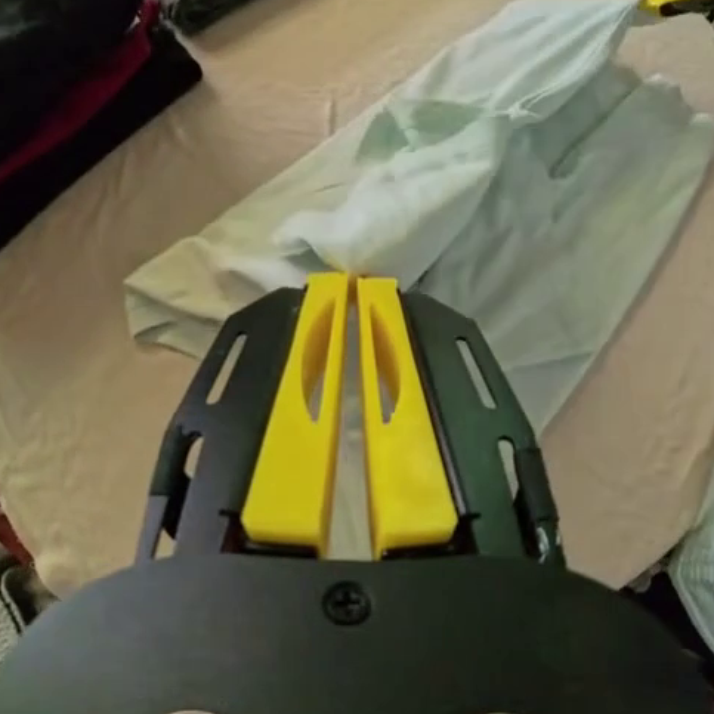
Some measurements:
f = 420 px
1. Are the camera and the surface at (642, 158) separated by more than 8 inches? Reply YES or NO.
YES
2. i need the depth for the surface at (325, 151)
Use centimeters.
34.6
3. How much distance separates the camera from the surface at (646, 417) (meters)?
0.310
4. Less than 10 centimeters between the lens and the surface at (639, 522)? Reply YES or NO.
NO
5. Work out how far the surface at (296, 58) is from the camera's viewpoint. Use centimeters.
37.3
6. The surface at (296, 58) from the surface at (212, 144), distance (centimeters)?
14.4
